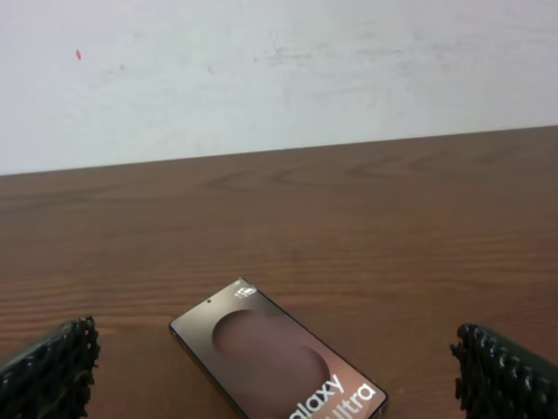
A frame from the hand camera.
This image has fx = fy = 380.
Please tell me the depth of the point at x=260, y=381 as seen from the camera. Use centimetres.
Maybe 25.6 centimetres.

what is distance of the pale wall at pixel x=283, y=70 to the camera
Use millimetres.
554 millimetres from the camera.

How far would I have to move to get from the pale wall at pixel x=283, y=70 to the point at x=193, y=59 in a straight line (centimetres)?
Around 12.8 centimetres.

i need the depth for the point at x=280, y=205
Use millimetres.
It's roughly 469 millimetres from the lens.

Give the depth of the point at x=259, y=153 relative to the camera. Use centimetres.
Roughly 61.4 centimetres.

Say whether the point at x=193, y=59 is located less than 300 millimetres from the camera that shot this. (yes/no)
No

